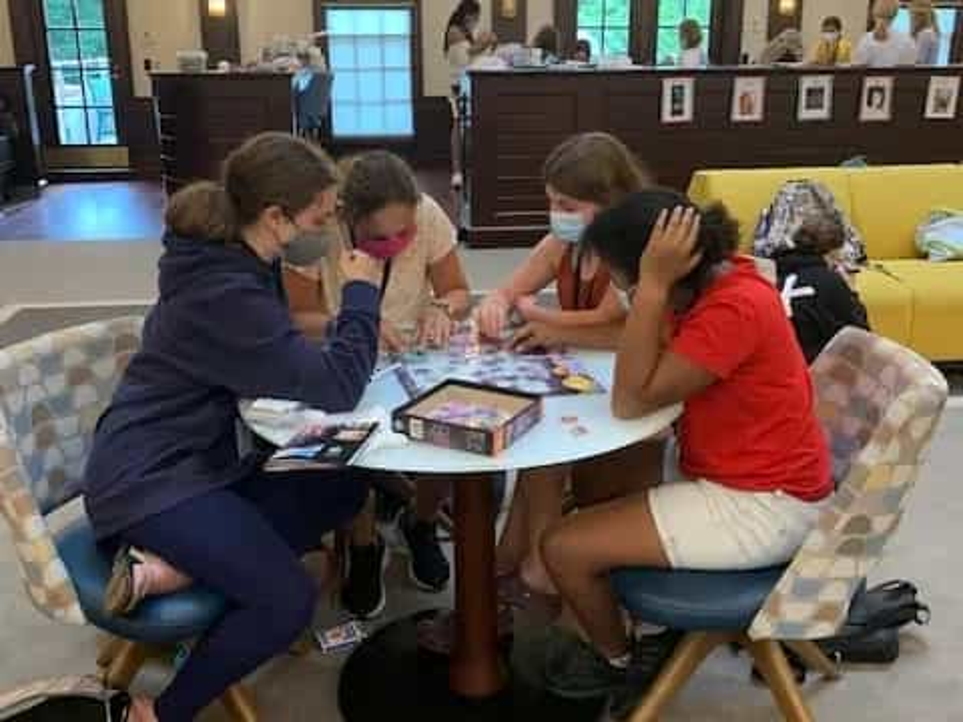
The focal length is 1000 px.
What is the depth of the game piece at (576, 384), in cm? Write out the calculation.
Opposite edges: (563, 378), (594, 389)
True size: about 6.1 cm
Size in the image = sqrt((594 - 563)^2 + (389 - 378)^2) = 33 px
Distance from the camera = focal length * true size / size in the image = 1000 * 6.1 / 33 = 184.8 cm
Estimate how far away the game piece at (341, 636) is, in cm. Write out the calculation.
Opposite edges: (317, 646), (367, 627)
True size: about 11.8 cm
Size in the image = sqrt((367 - 317)^2 + (646 - 627)^2) = 53 px
Distance from the camera = focal length * true size / size in the image = 1000 * 11.8 / 53 = 222.6 cm
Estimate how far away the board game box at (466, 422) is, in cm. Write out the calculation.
Opposite edges: (403, 404), (530, 429)
True size: about 20.7 cm
Size in the image = sqrt((530 - 403)^2 + (429 - 404)^2) = 129 px
Distance from the camera = focal length * true size / size in the image = 1000 * 20.7 / 129 = 160.5 cm
